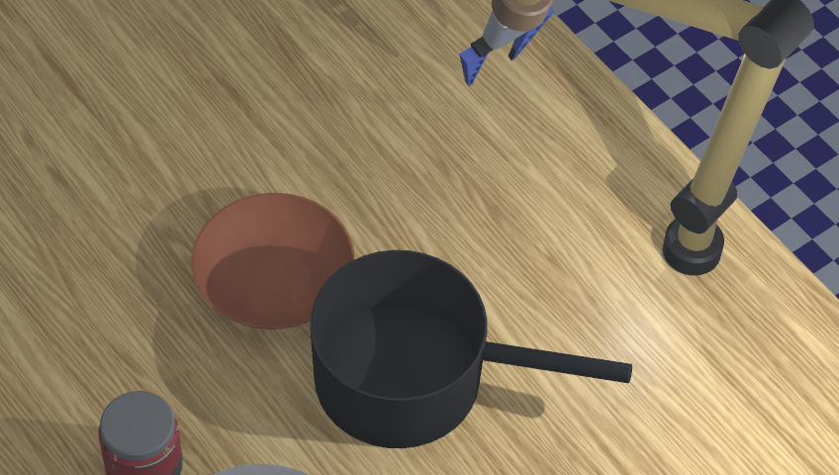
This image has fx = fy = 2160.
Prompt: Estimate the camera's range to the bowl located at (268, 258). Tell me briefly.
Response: Approximately 2.60 m.

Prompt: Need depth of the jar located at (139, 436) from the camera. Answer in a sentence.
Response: That's 2.35 m.

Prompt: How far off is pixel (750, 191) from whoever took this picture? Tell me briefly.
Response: Roughly 3.54 m from the viewpoint.

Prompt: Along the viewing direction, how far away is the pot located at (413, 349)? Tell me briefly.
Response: About 2.54 m.

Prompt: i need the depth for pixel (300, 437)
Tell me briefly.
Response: Maybe 2.47 m.

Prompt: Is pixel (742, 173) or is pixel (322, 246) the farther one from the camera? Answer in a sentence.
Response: Pixel (742, 173) is further.

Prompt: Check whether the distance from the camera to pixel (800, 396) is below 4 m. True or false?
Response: true

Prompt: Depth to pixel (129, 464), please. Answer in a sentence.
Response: I'd estimate 2.35 m.

